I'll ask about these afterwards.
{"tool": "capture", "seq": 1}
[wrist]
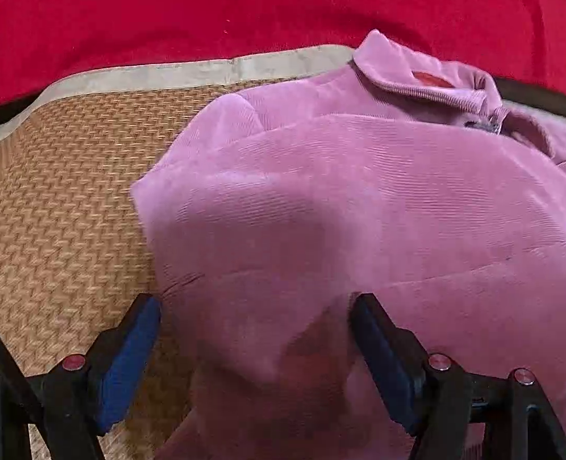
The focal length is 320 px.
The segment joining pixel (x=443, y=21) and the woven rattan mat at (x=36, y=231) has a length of 18.0 inches.
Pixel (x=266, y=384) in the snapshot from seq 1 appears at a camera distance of 4.2 inches.
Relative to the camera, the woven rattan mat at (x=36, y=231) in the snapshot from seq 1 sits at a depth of 6.2 inches.
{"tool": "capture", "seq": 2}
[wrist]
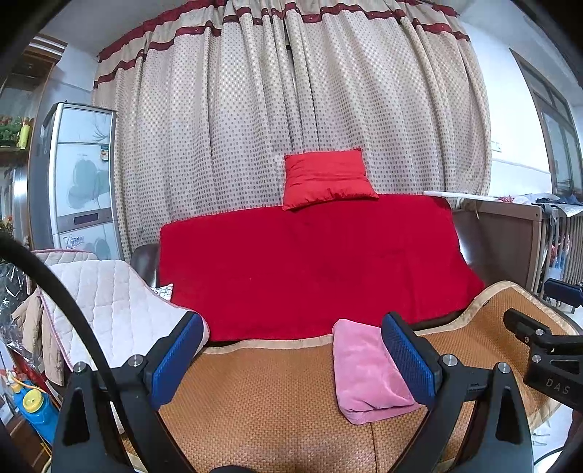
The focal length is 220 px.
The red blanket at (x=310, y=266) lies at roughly 32.0 inches from the camera.
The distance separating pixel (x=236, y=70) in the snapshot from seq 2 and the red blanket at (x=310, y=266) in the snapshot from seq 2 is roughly 44.3 inches.
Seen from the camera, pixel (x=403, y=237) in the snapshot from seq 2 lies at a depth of 30.7 inches.
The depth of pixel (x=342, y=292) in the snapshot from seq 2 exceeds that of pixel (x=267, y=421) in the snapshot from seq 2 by 15.2 inches.
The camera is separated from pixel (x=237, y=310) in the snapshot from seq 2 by 30.6 inches.
